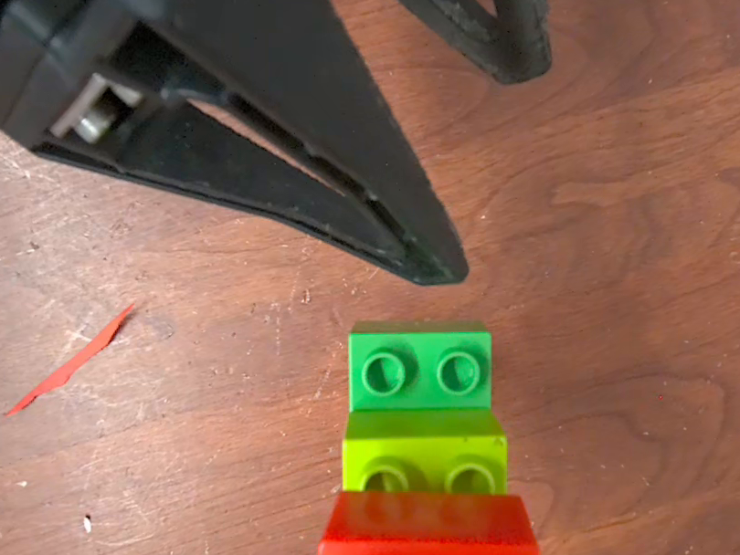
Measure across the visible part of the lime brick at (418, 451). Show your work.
True size ~ 2.7 cm
Edge pixels: (343, 451), (506, 451)
Size in pixels = 506 - 343 = 163 px
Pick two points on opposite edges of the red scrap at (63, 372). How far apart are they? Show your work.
True size ~ 5.1 cm
Edge pixels: (21, 410), (126, 318)
Size in pixels = sqrt((126 - 21)**2 + (410 - 318)**2) = 140 px
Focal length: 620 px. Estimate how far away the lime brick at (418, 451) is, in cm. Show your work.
Depth = focal length * true size / size in pixels = 620 * 2.7 / 163 = 10.3 cm
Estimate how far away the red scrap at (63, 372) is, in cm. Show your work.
Depth = focal length * true size / size in pixels = 620 * 5.1 / 140 = 22.6 cm
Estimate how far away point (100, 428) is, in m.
0.231
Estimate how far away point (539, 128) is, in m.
0.224
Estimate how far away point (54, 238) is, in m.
0.222
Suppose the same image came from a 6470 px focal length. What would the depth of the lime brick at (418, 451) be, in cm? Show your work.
Depth = focal length * true size / size in pixels = 6470 * 2.7 / 163 = 107.2 cm
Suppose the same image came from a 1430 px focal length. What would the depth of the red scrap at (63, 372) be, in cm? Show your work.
Depth = focal length * true size / size in pixels = 1430 * 5.1 / 140 = 52.1 cm
